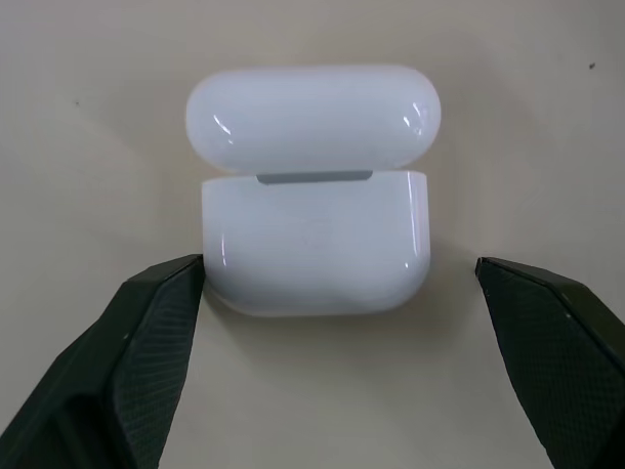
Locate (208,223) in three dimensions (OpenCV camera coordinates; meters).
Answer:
(-0.024, -0.002, 0.093)

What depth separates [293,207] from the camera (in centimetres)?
9.0

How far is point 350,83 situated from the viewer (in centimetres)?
7.5

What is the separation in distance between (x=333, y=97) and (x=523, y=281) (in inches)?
2.04

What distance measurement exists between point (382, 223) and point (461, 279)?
0.03m

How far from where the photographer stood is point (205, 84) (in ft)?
0.25

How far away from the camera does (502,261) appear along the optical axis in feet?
0.30

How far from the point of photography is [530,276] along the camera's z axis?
79mm

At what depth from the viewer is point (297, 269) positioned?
3.50 inches

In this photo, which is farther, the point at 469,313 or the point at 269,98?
the point at 469,313

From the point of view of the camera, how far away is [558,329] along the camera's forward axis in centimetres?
6.8

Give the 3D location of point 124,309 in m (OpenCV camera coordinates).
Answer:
(-0.030, 0.012, 0.066)

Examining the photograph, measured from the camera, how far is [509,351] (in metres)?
0.08

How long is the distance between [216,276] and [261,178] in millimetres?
25

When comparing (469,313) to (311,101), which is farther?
(469,313)

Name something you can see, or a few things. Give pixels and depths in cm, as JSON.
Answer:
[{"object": "white case", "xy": [315, 193], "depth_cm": 9.0}]
